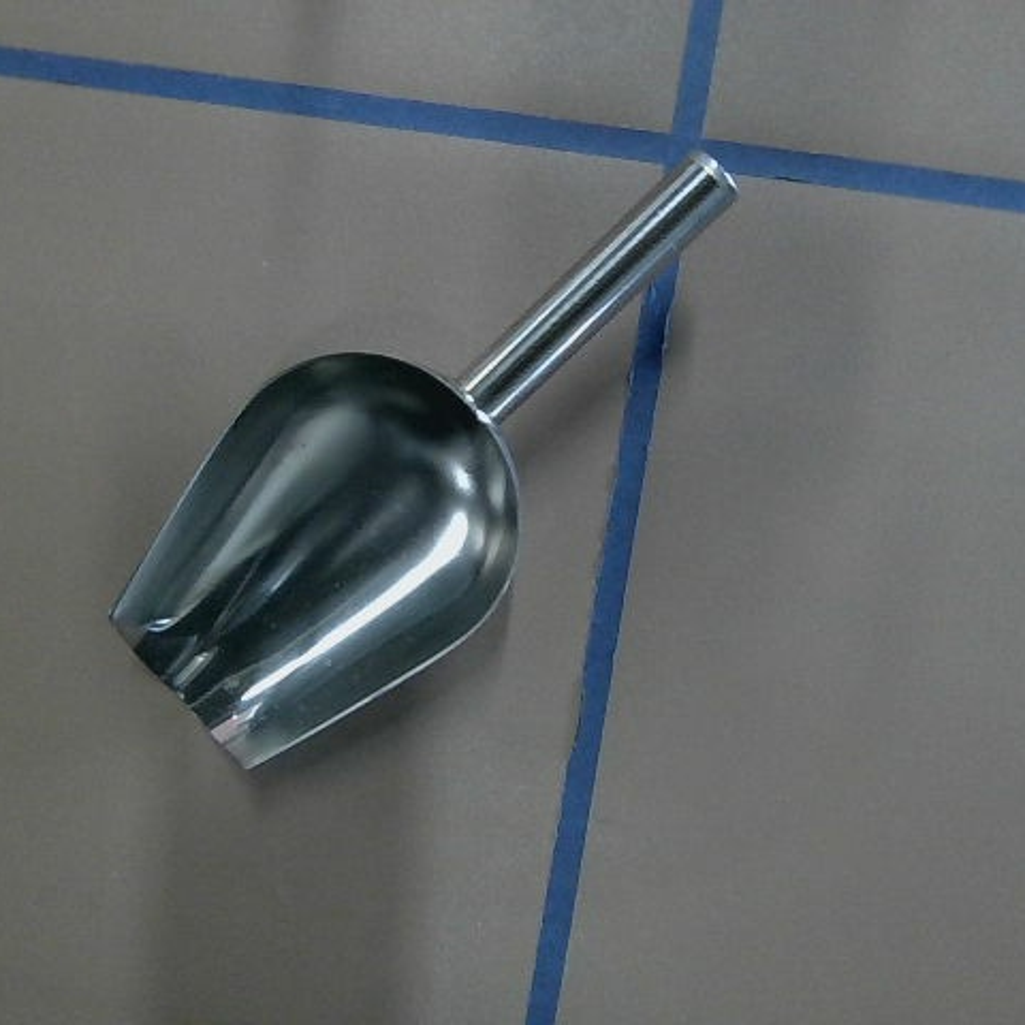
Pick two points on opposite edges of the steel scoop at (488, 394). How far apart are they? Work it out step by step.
Physical size ≈ 21.8 cm
Endpoints: (175, 691), (723, 173)
Size in pixels = √((723 − 175)² + (691 − 173)²) = 754 px
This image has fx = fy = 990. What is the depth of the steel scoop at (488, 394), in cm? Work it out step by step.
Depth = focal length × physical size ÷ size in pixels = 990 × 21.8 ÷ 754 = 28.6 cm
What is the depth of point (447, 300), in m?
0.310
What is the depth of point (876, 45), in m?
0.304
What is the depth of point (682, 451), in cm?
31.1
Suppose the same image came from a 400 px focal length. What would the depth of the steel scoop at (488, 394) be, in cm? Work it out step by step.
Depth = focal length × physical size ÷ size in pixels = 400 × 21.8 ÷ 754 = 11.6 cm
